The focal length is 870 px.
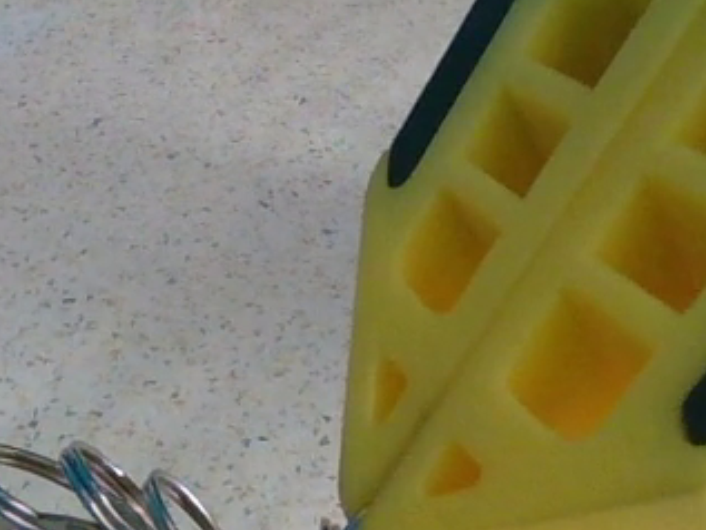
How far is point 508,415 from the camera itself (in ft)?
0.235

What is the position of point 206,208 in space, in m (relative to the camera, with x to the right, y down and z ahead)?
(-0.064, -0.024, 0.377)

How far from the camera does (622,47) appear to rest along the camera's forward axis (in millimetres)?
75

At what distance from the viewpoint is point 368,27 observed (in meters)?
0.513

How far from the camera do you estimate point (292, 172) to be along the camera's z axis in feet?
1.323

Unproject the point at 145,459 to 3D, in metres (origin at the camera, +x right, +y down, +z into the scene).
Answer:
(-0.068, 0.064, 0.277)

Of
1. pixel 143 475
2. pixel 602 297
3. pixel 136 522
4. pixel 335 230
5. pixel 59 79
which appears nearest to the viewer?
pixel 602 297

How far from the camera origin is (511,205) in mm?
80

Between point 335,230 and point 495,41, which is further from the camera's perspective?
point 335,230

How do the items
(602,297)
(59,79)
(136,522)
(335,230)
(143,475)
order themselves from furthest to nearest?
(59,79) > (335,230) > (143,475) > (136,522) > (602,297)

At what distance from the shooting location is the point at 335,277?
1.161 feet

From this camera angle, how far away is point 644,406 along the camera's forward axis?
6.3 cm

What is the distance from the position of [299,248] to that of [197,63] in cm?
15.1

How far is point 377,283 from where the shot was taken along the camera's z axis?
88 mm

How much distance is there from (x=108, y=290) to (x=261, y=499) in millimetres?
111

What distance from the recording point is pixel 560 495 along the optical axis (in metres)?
0.066

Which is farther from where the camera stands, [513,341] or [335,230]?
[335,230]

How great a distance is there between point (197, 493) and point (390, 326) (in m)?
0.204

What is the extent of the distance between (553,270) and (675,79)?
0.057 ft

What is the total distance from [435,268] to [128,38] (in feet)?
1.393

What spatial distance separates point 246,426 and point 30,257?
4.68 inches

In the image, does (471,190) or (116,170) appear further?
(116,170)

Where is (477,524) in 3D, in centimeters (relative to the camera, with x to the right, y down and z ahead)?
(1.0, 2.2, 7.1)
